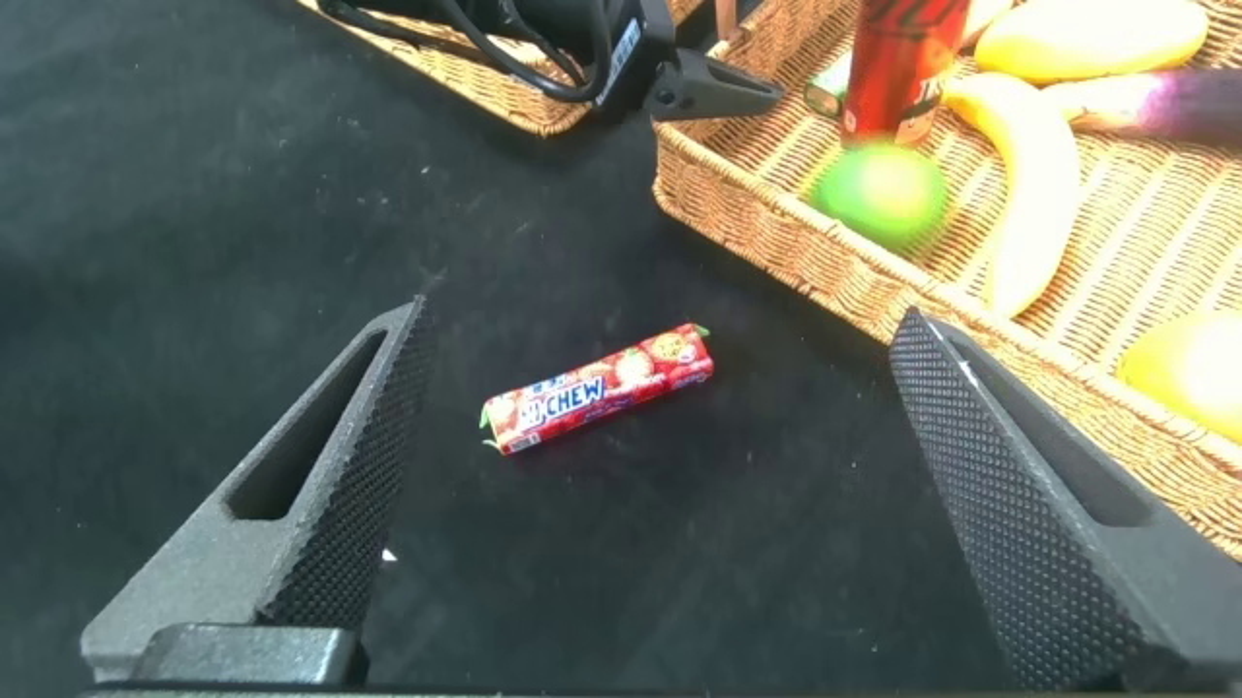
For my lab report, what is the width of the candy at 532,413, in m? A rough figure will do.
The candy at 532,413: about 0.03 metres.
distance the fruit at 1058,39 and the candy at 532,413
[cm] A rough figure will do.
Estimated: 41 centimetres.
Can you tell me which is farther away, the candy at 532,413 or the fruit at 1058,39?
The fruit is further away.
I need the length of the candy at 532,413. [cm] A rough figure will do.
Maybe 13 centimetres.
